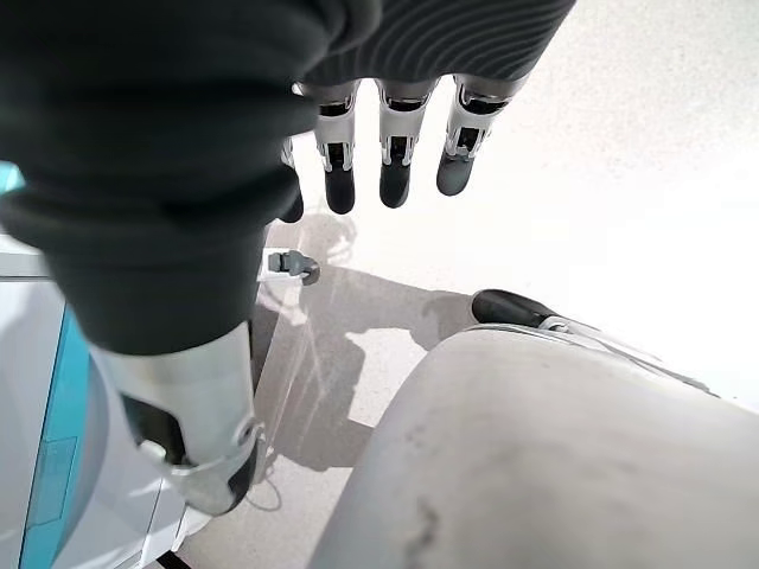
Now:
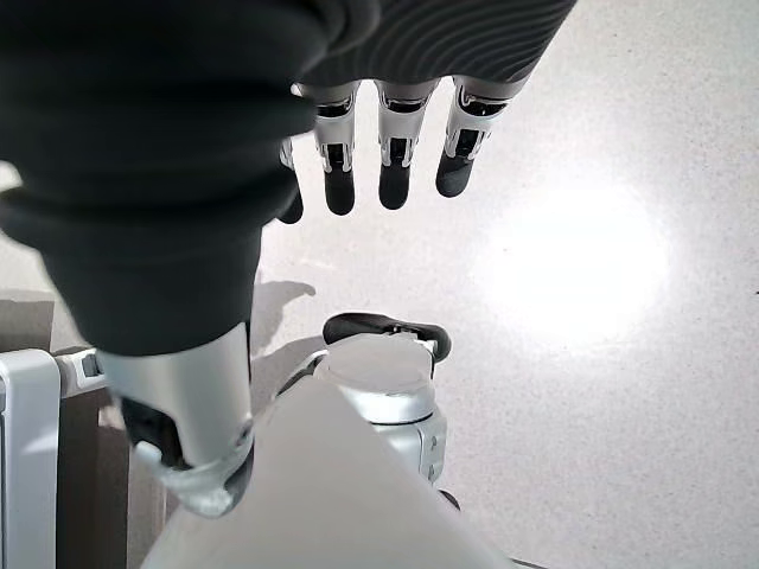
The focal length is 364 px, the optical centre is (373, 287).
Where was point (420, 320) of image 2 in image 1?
[572, 314]
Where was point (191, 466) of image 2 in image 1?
on the gripper
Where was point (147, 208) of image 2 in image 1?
on the gripper
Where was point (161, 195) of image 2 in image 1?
on the gripper
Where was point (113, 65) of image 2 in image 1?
on the gripper
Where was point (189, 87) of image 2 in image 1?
on the gripper
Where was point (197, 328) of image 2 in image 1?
on the gripper
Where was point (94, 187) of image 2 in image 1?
on the gripper
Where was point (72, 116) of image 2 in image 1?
on the gripper
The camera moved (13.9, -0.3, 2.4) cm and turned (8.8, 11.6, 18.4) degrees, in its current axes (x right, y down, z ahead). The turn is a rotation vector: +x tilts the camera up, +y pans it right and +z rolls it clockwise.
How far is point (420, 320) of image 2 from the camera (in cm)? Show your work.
Same point in image 1: (572, 314)
Lens distortion: small
Without the rotation = (572, 314) rotated by (-8.8, -11.6, -18.4) degrees = (494, 317)
Disparity in x = 494 - 420 = 74 px
Pixels from centre = 494 - 373 = 121 px
Depth = (focal length · move right - pixels from centre · move ahead) / disparity = (364 · 13.9 - 121 · 2.4) / 74 = (5059.6 - 290.4) / 74 = 4769.2 / 74 = 64.4 cm
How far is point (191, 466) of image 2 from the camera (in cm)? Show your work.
Same point in image 1: it moves with the camera, so can't triangulate
Estimated depth ≈ 7.5 cm
